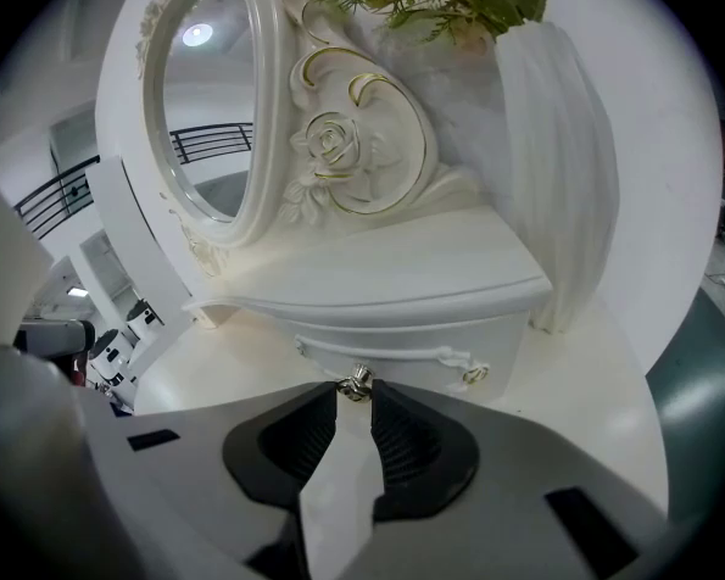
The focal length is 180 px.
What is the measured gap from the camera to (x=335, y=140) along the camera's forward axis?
0.14 m

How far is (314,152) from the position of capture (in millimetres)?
149

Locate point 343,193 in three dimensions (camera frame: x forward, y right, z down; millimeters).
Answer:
(180, -20, -102)

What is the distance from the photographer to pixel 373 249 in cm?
15.0

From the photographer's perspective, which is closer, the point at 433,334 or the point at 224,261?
the point at 433,334

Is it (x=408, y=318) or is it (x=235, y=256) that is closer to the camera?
(x=408, y=318)

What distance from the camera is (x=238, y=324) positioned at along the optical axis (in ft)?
1.20

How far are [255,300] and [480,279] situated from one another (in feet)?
0.55

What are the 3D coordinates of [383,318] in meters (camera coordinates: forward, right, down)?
(0.081, 0.009, 0.013)

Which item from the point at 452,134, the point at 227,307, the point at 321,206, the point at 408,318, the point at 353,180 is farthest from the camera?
the point at 227,307

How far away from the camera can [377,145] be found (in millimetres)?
142

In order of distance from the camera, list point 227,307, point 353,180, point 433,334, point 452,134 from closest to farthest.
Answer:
point 433,334, point 452,134, point 353,180, point 227,307

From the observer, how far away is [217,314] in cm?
38.6

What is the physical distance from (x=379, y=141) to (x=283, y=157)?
11.7cm

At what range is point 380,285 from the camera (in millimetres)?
96

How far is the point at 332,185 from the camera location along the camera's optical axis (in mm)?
178

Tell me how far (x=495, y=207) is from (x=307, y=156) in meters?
0.20

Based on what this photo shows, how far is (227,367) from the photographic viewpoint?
260mm

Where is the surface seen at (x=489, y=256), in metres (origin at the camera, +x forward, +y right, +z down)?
(0.081, 0.063, -0.017)

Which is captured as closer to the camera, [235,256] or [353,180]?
[353,180]

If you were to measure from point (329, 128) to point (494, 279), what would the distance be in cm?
18.1

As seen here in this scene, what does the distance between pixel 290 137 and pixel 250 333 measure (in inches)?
12.90

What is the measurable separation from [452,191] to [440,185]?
0.01 meters
